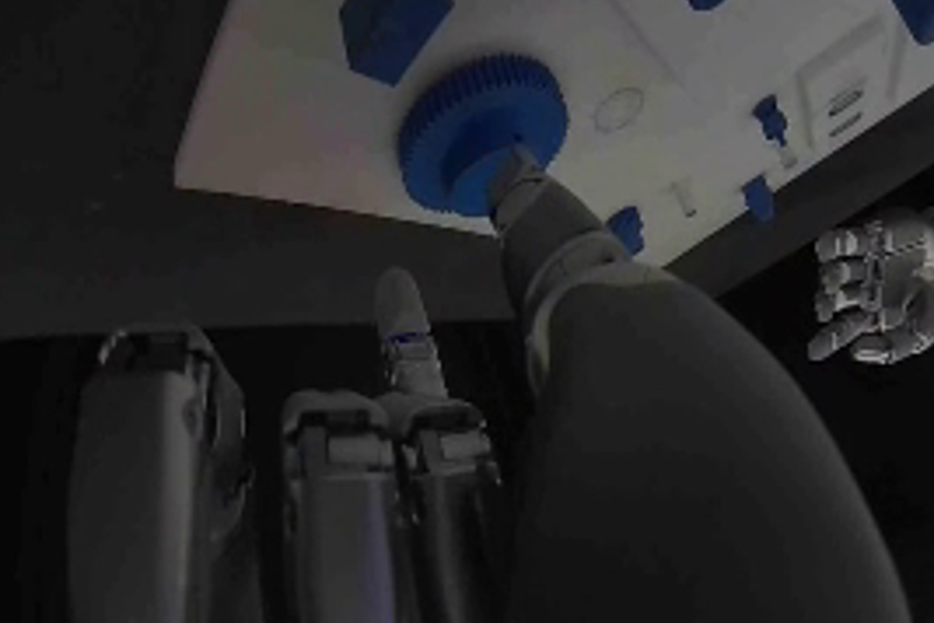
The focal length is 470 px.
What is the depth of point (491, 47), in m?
0.129
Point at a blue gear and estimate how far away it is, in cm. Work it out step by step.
Pixel: (460, 127)
Opposite edges: (411, 189), (548, 75)
Span in the image = sqrt((548 - 411)^2 + (189 - 75)^2) = 178 px
Physical span: about 5.3 cm
Depth = focal length * physical span / span in the image = 470 * 5.3 / 178 = 14.0 cm
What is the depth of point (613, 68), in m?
0.159
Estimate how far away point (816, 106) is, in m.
0.224
